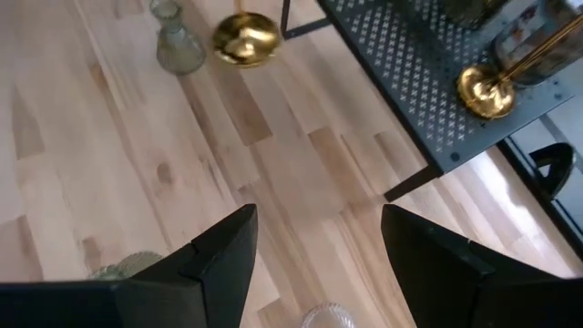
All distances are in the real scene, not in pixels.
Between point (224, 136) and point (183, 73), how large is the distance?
4.66 inches

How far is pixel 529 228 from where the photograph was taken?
1.438 feet

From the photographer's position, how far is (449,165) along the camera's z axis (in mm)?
293

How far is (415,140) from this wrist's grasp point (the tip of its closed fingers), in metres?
0.228

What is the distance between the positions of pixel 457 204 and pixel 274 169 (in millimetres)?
275

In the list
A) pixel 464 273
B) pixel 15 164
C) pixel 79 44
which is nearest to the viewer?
pixel 464 273

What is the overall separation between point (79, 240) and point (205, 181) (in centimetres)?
15.8

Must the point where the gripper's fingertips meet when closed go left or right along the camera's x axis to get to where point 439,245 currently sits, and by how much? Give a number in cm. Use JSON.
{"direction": "right", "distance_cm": 2.4}

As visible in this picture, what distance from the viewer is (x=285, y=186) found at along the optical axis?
15.93 inches

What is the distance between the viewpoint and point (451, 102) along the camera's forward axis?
319 mm

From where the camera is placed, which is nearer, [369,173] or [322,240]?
[322,240]

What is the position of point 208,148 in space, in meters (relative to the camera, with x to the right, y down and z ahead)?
(-0.123, -0.022, 0.405)

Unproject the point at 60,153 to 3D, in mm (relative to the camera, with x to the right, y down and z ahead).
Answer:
(-304, -15, 373)

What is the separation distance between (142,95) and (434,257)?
0.444m

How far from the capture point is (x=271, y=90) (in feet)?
1.475

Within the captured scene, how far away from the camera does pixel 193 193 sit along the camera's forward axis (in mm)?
382

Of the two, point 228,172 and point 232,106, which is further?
point 232,106

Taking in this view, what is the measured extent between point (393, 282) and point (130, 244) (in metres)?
0.334

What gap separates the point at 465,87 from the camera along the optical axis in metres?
0.321

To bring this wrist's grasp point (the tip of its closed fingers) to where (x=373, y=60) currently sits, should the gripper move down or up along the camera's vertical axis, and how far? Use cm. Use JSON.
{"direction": "up", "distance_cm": 13.3}

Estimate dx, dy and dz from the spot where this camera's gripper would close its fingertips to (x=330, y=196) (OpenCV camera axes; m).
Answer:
(0.034, 0.025, 0.300)

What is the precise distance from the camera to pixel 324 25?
50.5cm

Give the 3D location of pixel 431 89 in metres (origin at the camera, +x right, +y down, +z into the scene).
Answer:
(0.146, -0.083, 0.321)

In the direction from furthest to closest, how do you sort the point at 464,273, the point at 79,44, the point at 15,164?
the point at 79,44 → the point at 15,164 → the point at 464,273

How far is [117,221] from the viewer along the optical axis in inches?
14.08
